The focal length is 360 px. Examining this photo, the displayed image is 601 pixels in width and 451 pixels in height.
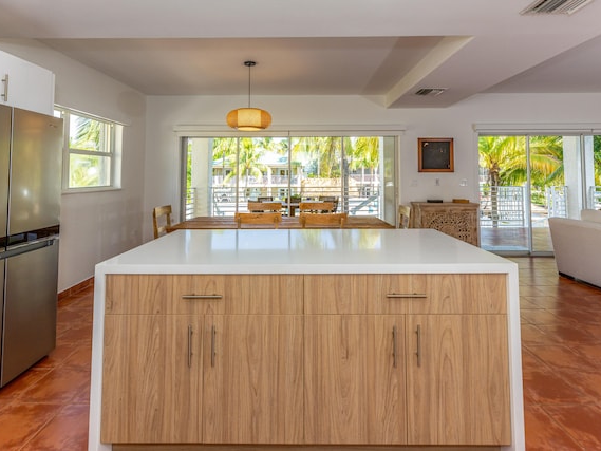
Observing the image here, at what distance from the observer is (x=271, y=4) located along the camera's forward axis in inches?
89.3

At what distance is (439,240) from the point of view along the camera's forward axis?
6.07 feet

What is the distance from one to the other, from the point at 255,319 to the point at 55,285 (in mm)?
1712

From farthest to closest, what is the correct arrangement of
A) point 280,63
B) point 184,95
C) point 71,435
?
point 184,95, point 280,63, point 71,435

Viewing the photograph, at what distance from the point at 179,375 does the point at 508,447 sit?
47.2 inches

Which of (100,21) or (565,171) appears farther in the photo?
(565,171)

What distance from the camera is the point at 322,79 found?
14.9 ft

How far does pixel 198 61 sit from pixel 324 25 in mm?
1945

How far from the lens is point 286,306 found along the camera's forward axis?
1309 millimetres

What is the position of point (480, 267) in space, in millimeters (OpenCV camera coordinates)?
(638, 150, 1275)

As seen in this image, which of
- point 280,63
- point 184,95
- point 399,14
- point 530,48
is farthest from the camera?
point 184,95

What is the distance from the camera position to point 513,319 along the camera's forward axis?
49.8 inches

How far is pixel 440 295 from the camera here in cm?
129

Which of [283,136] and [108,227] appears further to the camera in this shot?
[283,136]

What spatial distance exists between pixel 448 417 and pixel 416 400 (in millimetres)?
125

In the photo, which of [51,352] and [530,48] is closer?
[51,352]

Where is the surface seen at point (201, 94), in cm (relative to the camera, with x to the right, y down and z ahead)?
(-144, -191, 531)

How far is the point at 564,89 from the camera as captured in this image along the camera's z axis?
5053mm

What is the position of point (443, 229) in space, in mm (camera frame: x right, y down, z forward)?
(1975, 58, 4978)

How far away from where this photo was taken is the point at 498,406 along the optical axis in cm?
127

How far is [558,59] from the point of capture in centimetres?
386

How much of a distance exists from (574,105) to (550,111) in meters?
0.35

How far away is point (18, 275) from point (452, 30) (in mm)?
3186
